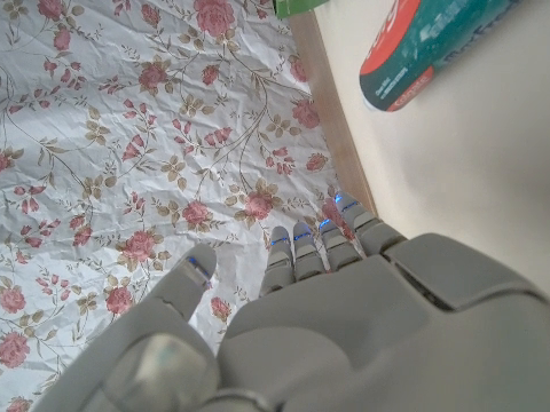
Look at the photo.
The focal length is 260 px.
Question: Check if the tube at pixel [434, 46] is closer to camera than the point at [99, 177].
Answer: yes

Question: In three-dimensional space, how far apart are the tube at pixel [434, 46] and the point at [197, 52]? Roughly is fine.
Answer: ~58 centimeters

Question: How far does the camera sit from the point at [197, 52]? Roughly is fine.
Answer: ~57 centimeters

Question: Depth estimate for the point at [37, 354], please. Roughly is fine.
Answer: ~55 centimeters

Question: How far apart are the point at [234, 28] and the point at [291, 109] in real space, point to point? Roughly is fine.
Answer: ~20 centimeters

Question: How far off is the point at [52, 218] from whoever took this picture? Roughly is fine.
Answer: ~56 centimeters

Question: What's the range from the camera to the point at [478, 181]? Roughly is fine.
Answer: ~13 centimeters

